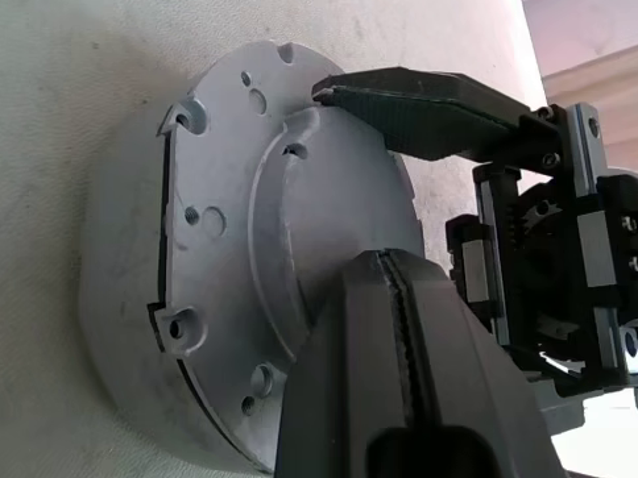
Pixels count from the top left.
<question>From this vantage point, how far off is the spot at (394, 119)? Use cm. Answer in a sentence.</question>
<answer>It's about 13 centimeters away.</answer>
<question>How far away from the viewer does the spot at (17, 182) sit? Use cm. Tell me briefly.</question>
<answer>Around 10 centimeters.</answer>
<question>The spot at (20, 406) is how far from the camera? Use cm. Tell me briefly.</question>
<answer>Roughly 9 centimeters from the viewpoint.</answer>
